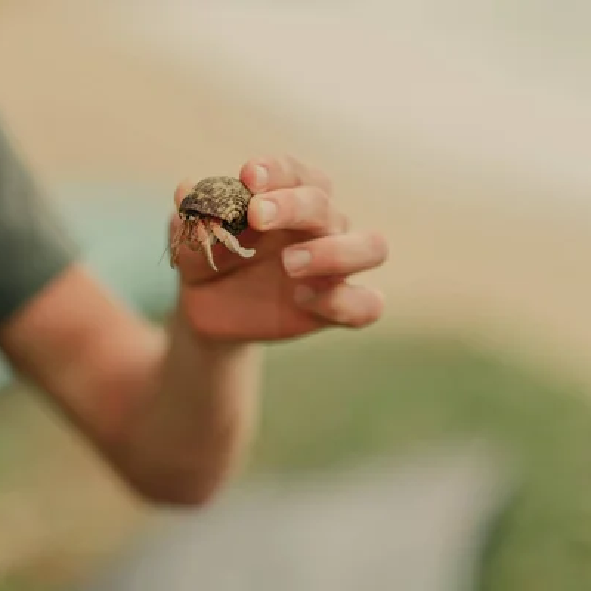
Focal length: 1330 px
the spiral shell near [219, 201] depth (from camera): 62.4 centimetres
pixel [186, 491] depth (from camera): 83.6 centimetres
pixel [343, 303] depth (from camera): 66.3 centimetres
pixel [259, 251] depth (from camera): 67.0 centimetres
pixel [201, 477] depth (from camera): 82.3 centimetres
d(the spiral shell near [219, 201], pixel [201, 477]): 25.4 centimetres
